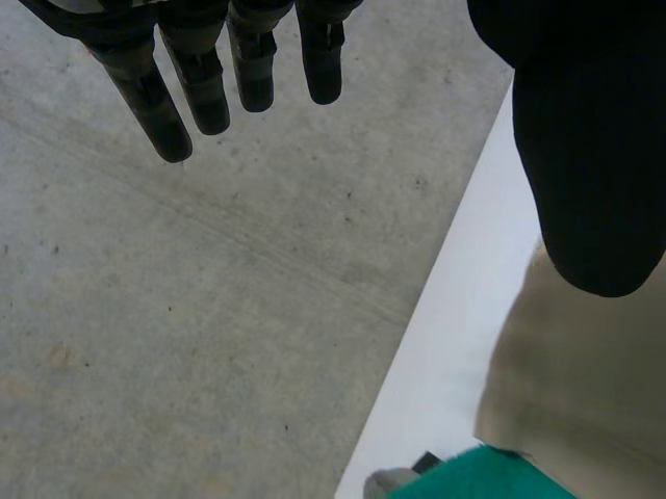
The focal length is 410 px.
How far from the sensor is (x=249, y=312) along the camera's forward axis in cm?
58.1

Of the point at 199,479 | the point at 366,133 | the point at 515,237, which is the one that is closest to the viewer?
the point at 515,237

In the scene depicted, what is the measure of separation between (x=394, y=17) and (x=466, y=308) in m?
0.55

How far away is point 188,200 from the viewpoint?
59.3 cm

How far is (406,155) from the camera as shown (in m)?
0.67

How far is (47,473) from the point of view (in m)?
0.50

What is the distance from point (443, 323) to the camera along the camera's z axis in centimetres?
48.8

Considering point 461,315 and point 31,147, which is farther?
point 31,147

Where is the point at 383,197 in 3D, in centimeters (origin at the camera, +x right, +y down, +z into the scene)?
(7.8, -8.9, 65.0)

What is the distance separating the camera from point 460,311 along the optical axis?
1.512ft

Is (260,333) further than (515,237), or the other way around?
(260,333)

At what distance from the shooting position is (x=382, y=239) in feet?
2.09

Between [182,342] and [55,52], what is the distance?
1.529 ft

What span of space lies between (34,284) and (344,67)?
562 millimetres

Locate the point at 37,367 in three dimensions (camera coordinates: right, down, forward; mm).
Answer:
(-380, 147, 520)

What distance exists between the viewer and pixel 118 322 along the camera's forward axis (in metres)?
0.55

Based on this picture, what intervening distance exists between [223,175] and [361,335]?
315 millimetres

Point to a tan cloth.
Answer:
(572,385)
